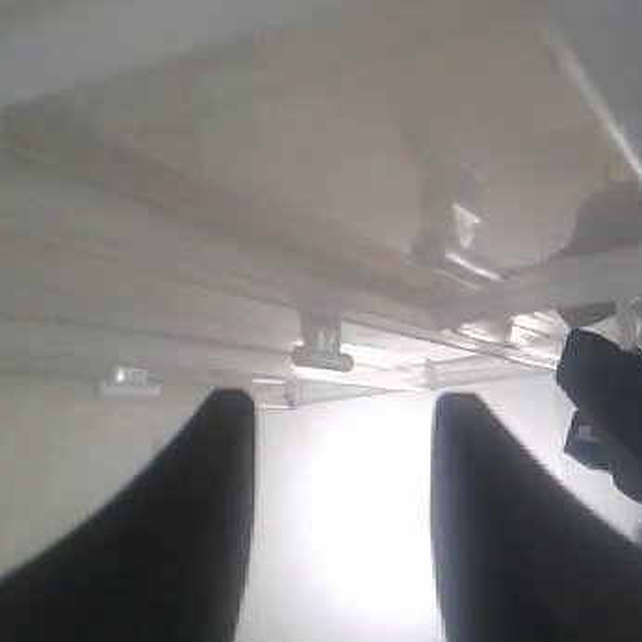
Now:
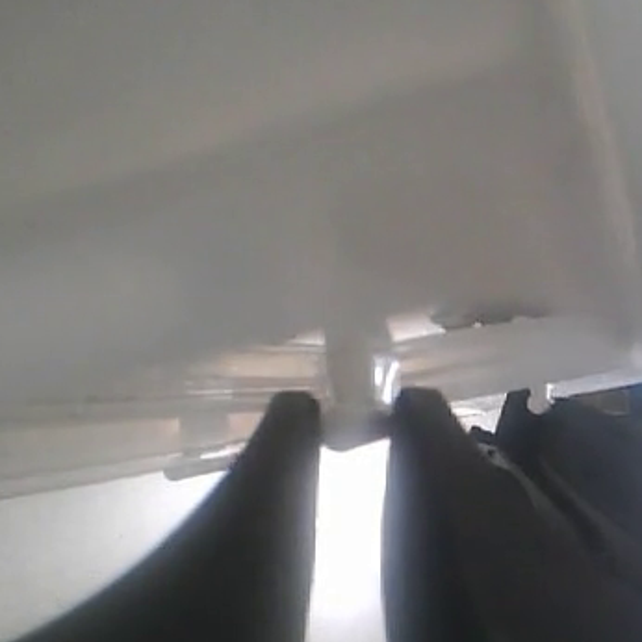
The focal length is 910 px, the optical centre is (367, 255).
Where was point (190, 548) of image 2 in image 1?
on the gripper
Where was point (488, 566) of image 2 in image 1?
on the gripper
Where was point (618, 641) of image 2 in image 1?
on the gripper
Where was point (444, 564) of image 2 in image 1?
on the gripper
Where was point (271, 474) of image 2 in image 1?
on the gripper
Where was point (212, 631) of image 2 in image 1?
on the gripper
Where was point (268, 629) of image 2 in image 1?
on the gripper
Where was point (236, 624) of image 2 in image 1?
on the gripper
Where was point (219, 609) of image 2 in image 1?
on the gripper
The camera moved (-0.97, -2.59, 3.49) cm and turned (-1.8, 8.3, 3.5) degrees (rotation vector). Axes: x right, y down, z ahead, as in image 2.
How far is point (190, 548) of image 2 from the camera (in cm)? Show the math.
Same point in image 1: it moves with the camera, so can't triangulate
Depth by eye ≈ 7.9 cm
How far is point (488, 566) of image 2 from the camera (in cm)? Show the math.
Same point in image 1: it moves with the camera, so can't triangulate
Depth by eye ≈ 7.4 cm
